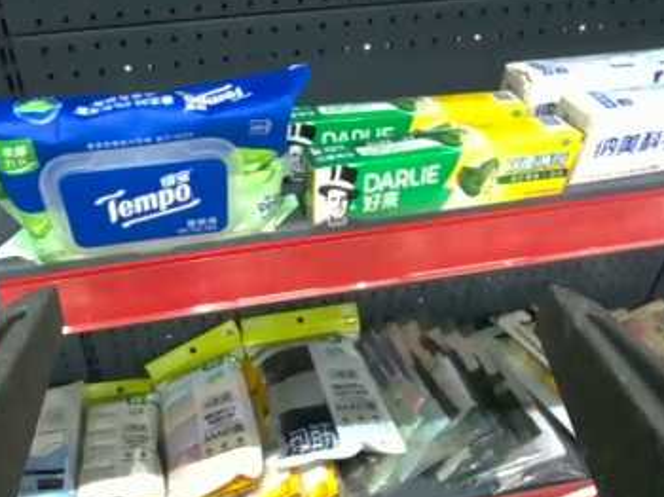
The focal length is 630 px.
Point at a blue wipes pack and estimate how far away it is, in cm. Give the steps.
Pixel: (139, 171)
Edges: (121, 96), (136, 249)
Size in the image = √((136 − 121)² + (249 − 96)²) = 154 px
True size ≈ 9.8 cm
Distance from the camera = focal length × true size / size in the image = 630 × 9.8 / 154 = 40.1 cm
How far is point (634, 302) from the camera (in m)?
1.09
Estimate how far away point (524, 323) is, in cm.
108.0
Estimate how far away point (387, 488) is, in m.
0.91
